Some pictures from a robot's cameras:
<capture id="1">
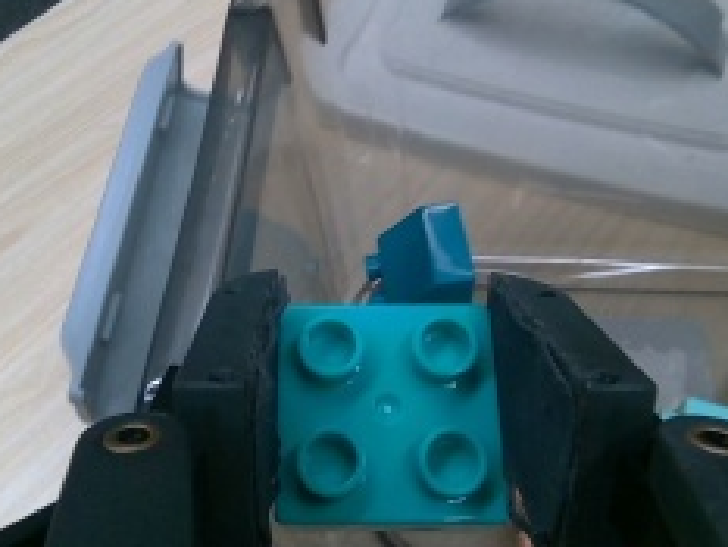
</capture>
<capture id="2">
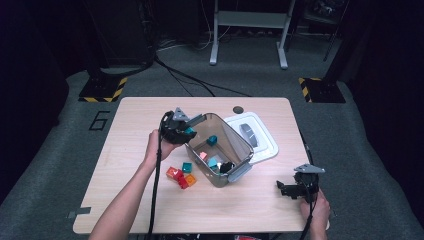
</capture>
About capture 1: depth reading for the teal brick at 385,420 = 9.6 cm
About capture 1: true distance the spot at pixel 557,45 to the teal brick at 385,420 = 26.8 cm
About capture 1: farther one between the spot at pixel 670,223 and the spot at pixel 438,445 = the spot at pixel 670,223
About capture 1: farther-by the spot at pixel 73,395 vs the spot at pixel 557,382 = 3.7 cm
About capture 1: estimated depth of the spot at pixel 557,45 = 31.8 cm
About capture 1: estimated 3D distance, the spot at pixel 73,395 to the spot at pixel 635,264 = 21.5 cm
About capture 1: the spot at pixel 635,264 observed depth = 26.4 cm
